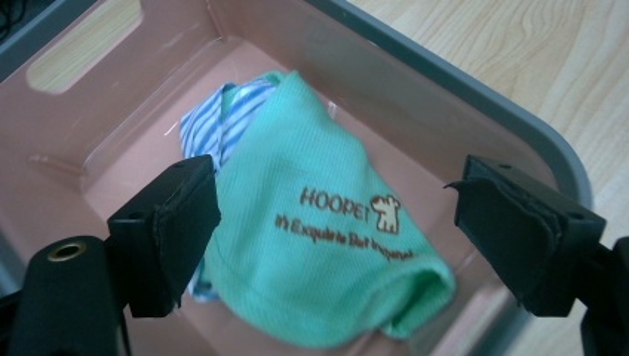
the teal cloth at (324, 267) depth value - 19 cm
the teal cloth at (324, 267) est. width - 15 cm
